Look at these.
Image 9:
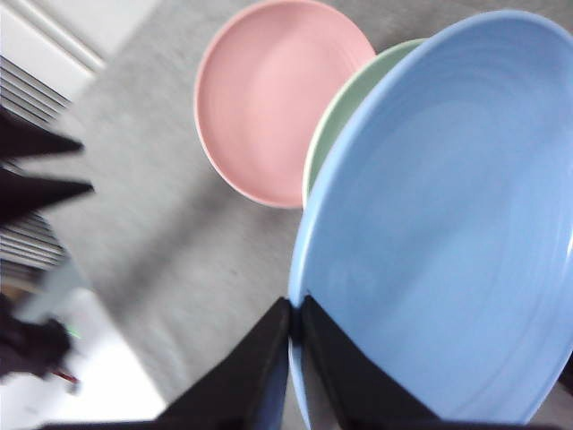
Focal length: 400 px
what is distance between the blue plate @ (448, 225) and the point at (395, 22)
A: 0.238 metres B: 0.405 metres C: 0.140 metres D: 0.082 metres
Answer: B
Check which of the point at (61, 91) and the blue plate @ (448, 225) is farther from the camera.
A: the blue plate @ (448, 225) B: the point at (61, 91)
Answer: B
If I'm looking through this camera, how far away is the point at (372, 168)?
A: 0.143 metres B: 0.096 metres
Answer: A
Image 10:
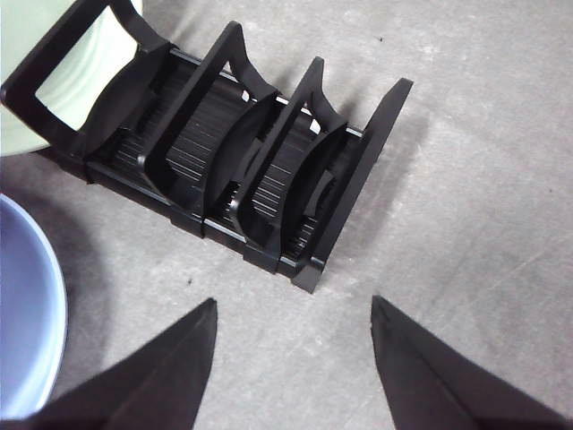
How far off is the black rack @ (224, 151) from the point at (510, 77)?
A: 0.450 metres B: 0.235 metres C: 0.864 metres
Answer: B
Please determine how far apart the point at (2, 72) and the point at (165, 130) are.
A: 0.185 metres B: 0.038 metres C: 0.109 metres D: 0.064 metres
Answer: A
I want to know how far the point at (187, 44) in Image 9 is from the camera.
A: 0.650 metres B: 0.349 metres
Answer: A
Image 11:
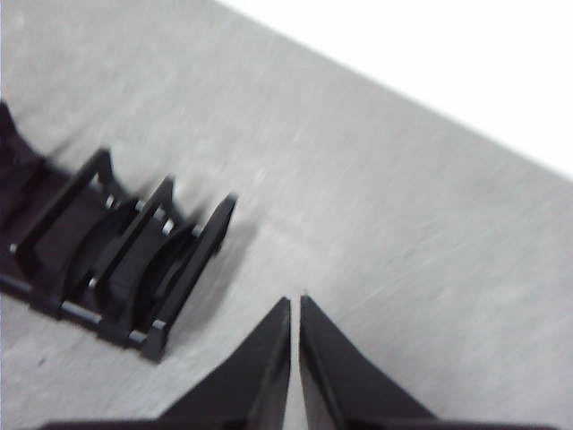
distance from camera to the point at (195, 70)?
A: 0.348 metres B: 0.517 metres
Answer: B
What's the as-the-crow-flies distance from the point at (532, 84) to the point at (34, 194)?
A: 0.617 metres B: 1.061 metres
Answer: A
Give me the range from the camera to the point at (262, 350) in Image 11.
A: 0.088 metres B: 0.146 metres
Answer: A
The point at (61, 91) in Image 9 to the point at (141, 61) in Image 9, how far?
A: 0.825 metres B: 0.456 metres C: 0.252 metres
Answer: A
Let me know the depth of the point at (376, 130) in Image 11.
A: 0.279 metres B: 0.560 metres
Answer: B
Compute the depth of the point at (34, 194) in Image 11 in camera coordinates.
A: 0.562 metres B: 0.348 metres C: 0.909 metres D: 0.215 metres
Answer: B
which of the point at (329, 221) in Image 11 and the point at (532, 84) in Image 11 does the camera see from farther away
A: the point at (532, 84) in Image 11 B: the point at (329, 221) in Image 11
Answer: A
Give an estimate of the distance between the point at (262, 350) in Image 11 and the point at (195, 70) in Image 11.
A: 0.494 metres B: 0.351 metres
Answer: A
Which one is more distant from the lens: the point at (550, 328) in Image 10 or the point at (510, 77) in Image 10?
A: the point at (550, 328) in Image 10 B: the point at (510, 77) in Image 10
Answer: B
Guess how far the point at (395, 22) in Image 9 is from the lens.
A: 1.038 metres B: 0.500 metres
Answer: B
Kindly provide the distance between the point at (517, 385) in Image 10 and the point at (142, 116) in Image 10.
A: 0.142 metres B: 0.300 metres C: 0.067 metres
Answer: B
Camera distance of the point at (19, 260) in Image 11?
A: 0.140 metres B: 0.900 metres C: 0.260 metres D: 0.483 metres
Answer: C
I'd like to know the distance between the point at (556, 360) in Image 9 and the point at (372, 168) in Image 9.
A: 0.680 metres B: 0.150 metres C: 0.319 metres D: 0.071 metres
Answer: B
